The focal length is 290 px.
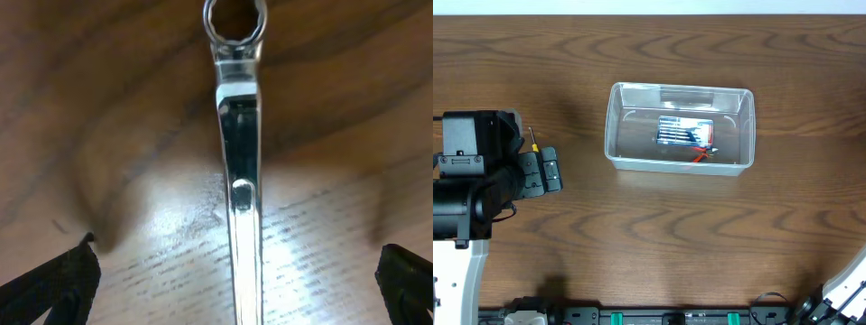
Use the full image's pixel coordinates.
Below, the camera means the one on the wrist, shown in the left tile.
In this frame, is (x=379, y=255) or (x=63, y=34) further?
(x=379, y=255)

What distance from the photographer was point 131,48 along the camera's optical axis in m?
0.079

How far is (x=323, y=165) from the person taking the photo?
8.8 cm

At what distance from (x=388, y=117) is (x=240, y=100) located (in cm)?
4.3

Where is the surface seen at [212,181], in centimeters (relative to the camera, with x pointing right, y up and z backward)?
(-0.1, -0.6, -9.2)

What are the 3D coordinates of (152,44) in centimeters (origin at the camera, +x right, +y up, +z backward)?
(-1.7, 3.1, -7.8)

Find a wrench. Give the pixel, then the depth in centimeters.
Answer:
[238, 181], 8.7 centimeters

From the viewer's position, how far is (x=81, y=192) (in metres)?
0.096

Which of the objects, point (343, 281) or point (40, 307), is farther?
point (343, 281)

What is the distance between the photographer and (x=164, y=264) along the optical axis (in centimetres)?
10.5

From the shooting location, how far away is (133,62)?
0.263 feet

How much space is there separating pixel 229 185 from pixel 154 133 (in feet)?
0.088

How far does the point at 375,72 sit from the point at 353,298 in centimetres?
8.1

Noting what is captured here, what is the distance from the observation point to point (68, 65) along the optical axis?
3.21 inches

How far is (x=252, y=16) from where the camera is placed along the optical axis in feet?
0.243

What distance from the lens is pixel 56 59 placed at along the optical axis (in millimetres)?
81

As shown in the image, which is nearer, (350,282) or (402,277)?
(402,277)

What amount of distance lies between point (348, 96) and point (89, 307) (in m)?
0.102
